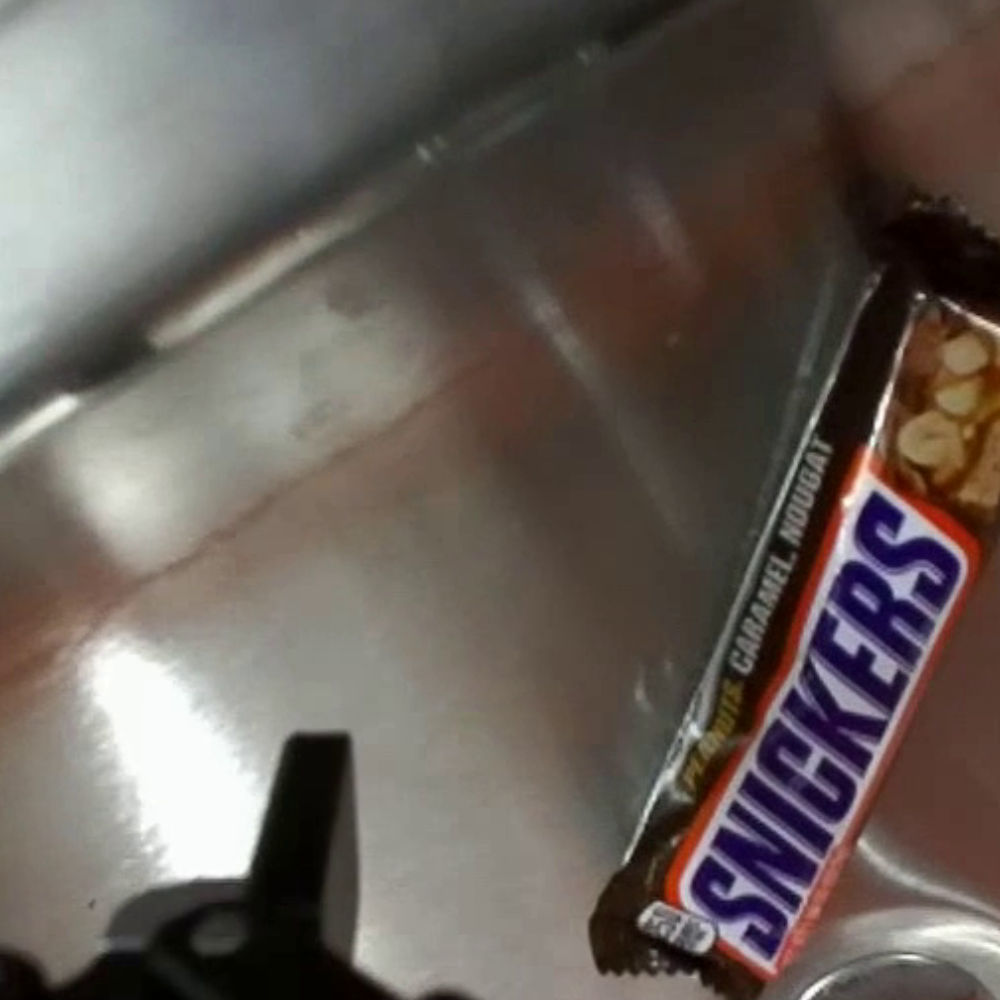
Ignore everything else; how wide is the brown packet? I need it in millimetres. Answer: Approximately 30 mm.
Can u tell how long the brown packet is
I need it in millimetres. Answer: Approximately 124 mm.
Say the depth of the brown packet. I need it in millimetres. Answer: Approximately 205 mm.
